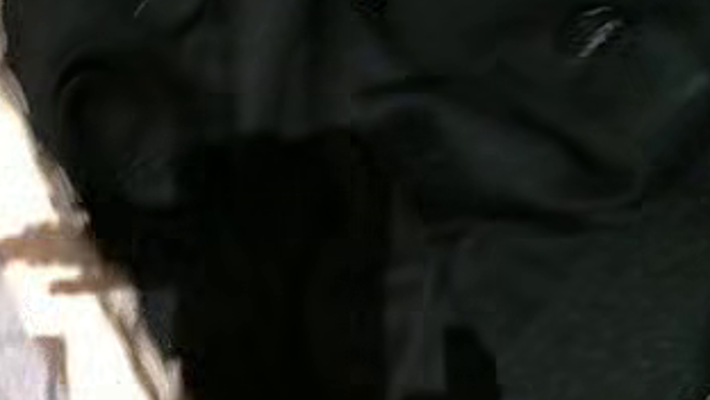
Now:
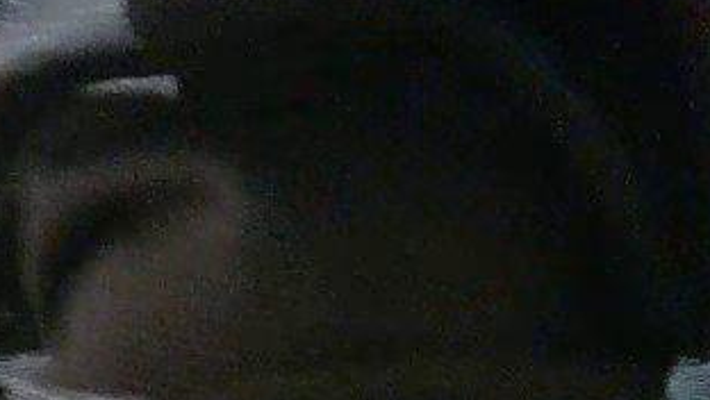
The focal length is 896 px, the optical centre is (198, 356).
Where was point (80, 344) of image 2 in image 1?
out of view
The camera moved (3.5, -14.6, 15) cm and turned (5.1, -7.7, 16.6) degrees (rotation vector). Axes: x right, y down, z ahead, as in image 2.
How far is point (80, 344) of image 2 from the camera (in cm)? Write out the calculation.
In image 1: out of view, so can't triangulate
Depth ≈ 8.3 cm
